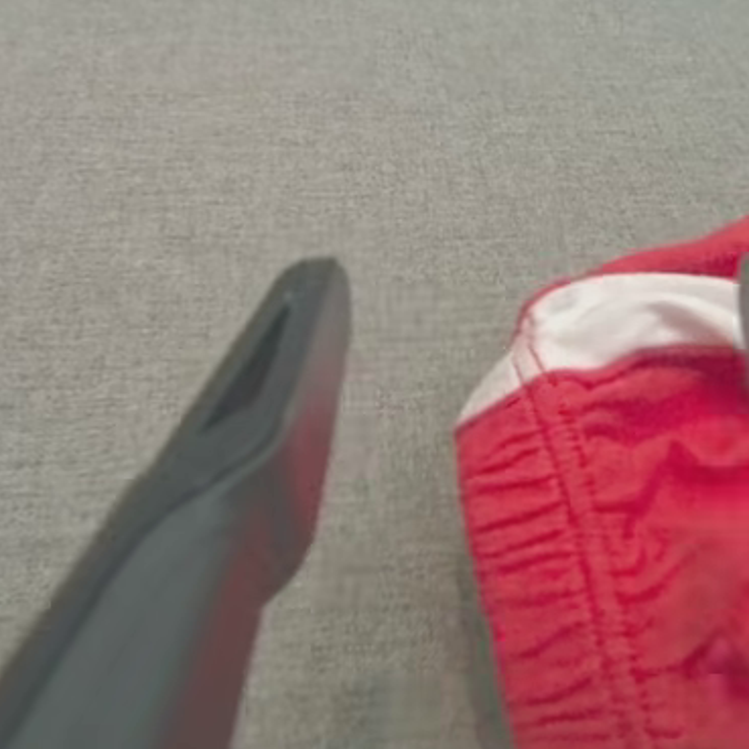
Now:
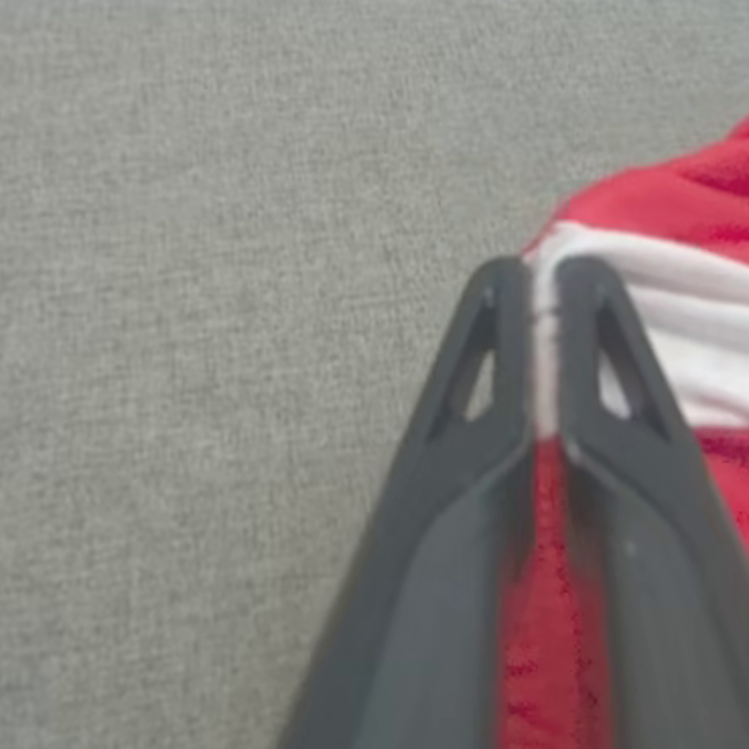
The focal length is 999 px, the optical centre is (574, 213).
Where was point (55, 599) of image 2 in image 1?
[43, 362]
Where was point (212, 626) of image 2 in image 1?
[158, 391]
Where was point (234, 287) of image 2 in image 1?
[217, 179]
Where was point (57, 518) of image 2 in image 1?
[54, 312]
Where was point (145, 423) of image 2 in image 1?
[131, 259]
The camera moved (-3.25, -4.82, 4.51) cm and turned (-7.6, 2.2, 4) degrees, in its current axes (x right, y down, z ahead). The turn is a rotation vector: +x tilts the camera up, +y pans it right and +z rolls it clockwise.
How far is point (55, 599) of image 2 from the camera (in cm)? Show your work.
Match in image 1: (43, 362)
Lens distortion: too large to triangulate
Estimated depth ≈ 15.1 cm
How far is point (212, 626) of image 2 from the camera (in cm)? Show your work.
Match in image 1: (158, 391)
Lens distortion: small
Without the rotation = (158, 391) rotated by (7.6, -2.2, -4) degrees = (129, 288)
Parallax in y = 288 - 626 = -338 px
Pixels from centre = 288 - 213 = 75 px
Depth = (focal length * move down - pixels from centre * move ahead) / parallax = (999 * (-4.82) - 75 * 4.51) / (-338) = (-4815.18 - 338.25) / (-338) = -5153.43 / (-338) = 15.2 cm
